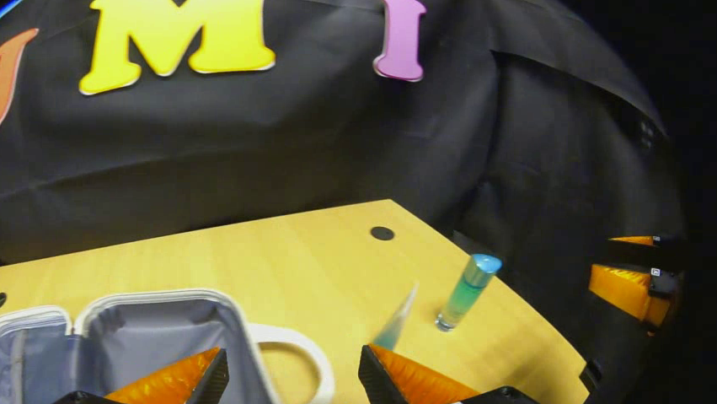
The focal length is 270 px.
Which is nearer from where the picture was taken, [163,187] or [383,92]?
[163,187]

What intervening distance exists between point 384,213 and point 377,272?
251mm

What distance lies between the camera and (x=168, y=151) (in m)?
0.37

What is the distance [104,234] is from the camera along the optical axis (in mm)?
329

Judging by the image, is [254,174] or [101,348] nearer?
[101,348]

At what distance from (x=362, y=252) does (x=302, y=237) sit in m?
0.12

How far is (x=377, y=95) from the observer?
579 mm

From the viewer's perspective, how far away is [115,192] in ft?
1.08

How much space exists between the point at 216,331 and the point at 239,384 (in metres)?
0.09

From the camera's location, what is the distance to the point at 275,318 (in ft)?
1.04

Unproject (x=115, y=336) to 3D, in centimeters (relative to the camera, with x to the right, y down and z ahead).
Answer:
(-29.1, 18.1, 18.2)

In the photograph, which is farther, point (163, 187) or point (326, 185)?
point (326, 185)

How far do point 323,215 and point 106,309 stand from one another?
489mm

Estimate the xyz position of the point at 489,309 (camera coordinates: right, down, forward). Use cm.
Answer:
(24.7, 19.8, 40.1)

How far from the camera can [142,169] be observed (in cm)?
35.2

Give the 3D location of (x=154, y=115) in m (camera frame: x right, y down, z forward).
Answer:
(-0.324, -0.185, 0.331)

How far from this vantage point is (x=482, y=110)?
2.403ft

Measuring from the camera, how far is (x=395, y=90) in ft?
1.97

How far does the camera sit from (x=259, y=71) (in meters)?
0.41

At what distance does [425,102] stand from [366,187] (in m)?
0.31

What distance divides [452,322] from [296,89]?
52.4 centimetres

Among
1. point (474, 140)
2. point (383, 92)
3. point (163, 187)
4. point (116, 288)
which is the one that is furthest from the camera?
point (474, 140)

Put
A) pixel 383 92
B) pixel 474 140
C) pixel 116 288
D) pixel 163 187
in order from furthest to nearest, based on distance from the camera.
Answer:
pixel 474 140 → pixel 383 92 → pixel 163 187 → pixel 116 288
